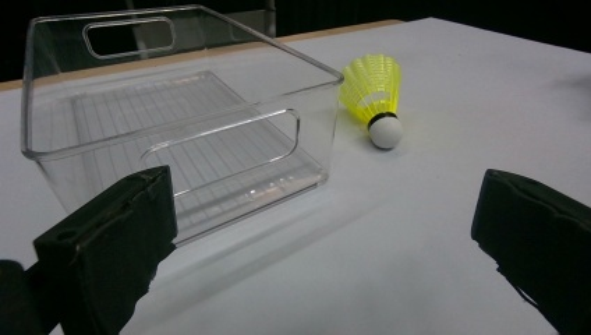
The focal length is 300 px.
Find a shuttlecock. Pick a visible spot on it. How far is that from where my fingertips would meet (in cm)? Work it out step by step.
Where the fingertips would meet: at (321, 187), depth ≈ 11.4 cm
Shuttlecock: at (368, 92), depth ≈ 26.8 cm
Forward = object depth - fingertip depth = 26.8 - 11.4 = 15.4 cm
Right of the fingertips ≈ 5.5 cm
Down from the fingertips ≈ -7.4 cm
Total distance = √(forward² + right² + down²) = √(15.4² + 5.5² + (-7.4)²) = 17.9 cm
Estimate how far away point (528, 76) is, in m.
0.411
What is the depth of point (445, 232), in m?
0.190
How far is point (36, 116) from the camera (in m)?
0.144
